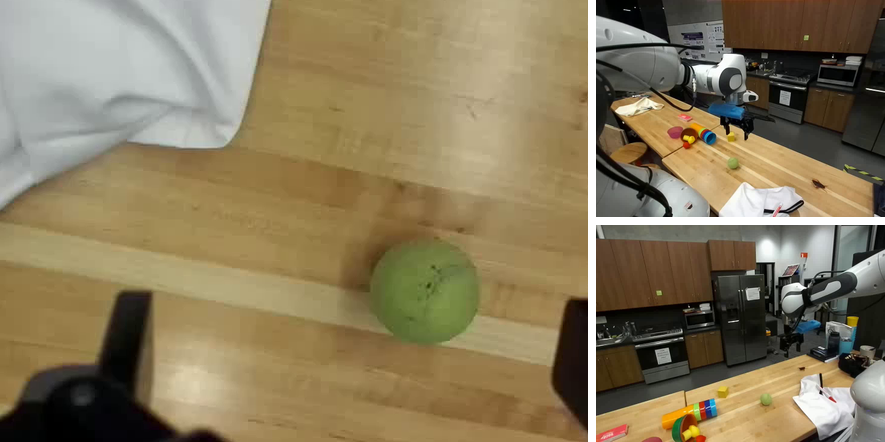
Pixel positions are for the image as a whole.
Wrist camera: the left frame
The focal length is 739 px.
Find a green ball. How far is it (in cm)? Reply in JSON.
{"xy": [425, 290], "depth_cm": 43.4}
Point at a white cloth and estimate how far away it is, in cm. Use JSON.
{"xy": [123, 1], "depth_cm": 40.4}
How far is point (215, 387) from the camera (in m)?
0.513
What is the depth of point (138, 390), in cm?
12.8
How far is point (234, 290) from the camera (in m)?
0.490
